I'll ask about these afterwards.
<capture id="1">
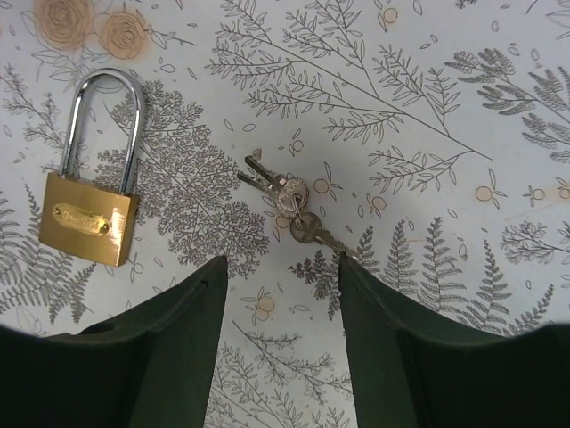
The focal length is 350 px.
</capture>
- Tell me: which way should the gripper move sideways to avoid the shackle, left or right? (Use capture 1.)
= right
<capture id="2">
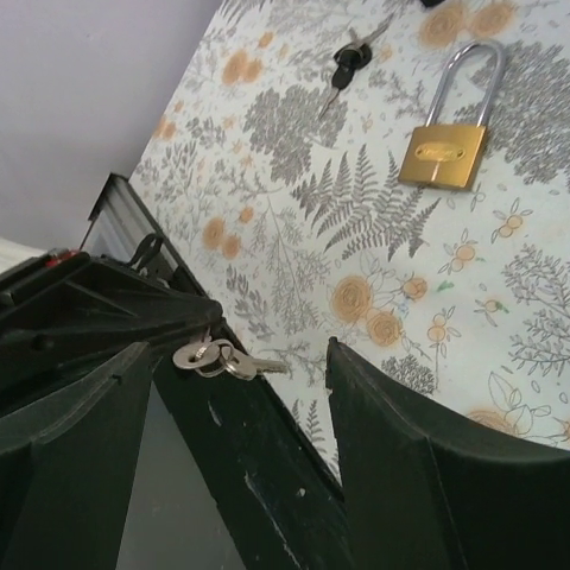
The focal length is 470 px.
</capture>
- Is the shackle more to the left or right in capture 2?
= right
